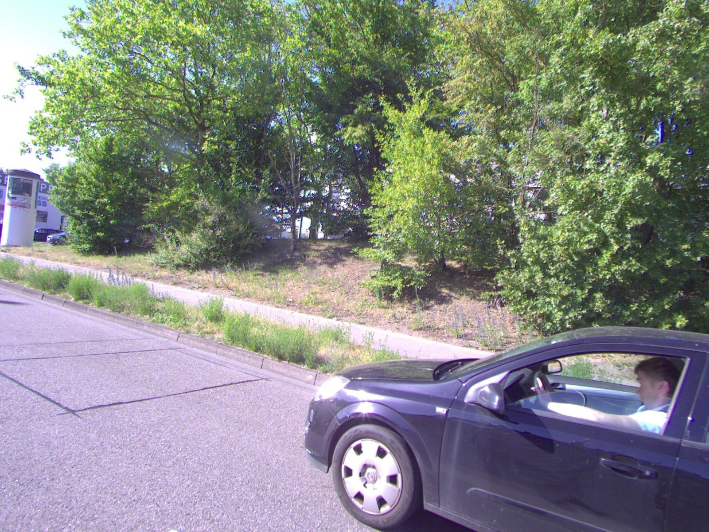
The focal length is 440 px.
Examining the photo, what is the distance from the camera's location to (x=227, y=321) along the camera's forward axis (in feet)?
28.7

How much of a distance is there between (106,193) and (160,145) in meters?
3.03

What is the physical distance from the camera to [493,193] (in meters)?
11.0

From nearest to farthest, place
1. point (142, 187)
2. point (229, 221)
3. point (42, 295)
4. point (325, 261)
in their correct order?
point (42, 295), point (325, 261), point (229, 221), point (142, 187)

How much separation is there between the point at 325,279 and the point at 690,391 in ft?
40.1

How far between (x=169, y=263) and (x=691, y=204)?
16673 millimetres

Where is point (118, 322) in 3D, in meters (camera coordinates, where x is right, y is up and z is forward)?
(-4.62, -1.06, 8.65)

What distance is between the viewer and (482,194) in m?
11.5

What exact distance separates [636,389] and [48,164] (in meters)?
24.4

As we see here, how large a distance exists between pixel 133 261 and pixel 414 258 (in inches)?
456

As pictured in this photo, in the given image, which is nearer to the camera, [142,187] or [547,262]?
[547,262]

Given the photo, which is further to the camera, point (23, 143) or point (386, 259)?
point (23, 143)

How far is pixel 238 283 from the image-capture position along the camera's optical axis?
14300 mm

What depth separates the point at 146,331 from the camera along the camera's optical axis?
26.5 ft

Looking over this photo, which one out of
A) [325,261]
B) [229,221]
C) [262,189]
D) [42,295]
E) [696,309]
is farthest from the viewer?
[262,189]

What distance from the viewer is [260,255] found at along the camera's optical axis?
17.3m

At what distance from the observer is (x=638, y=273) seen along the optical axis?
795 centimetres

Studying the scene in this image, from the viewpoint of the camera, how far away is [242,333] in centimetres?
707

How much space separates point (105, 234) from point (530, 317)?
18164mm

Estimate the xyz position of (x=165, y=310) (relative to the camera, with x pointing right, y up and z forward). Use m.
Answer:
(-3.81, -0.87, 8.94)

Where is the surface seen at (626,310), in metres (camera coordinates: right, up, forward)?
(5.26, -0.84, 8.28)

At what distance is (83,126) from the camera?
56.5 ft
